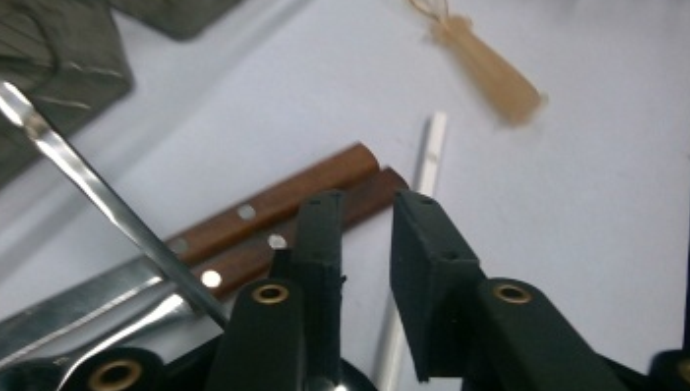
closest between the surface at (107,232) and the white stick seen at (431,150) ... surface at (107,232)
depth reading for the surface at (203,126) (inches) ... 8
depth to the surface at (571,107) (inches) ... 9
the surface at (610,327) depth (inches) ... 6
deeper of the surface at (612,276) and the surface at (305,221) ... surface at (612,276)
